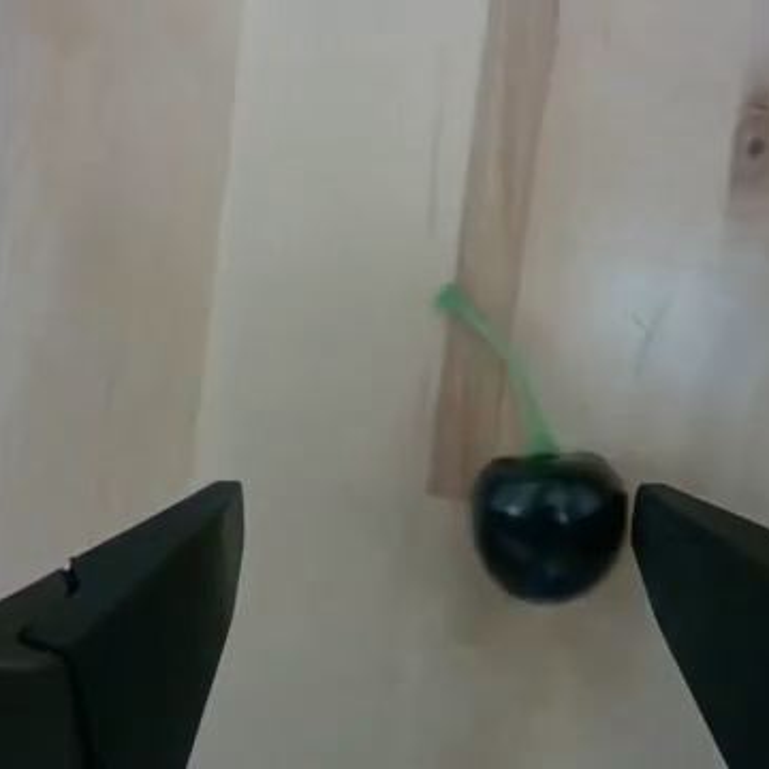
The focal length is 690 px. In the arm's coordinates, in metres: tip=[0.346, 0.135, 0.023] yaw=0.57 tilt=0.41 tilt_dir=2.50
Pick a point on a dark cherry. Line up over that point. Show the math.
Dark cherry: pixel (547, 524)
Going straight down, the gripper lands at: (447, 499)
Offset right in the image ~ 0.017 m
Offset up in the image ~ -0.001 m
Image right, in the arm's axes = (cos(yaw), sin(yaw)) = (cos(0.57), sin(0.57)) = (0.842, 0.540)
Image up, in the arm's axes = (-sin(yaw), cos(yaw)) = (-0.540, 0.842)
Move = offset right * image right + offset up * image up = 0.017 * (0.842, 0.540) + (-0.001) * (-0.540, 0.842) = (0.015, 0.008) m
Goal = tip + move = (0.346, 0.135) + (0.015, 0.008) = (0.361, 0.143) m
Length of the move = sqrt(0.015**2 + 0.008**2) = 0.017 m
Lined up already (within 0.02 m)? 0.017 < 0.02, so yes
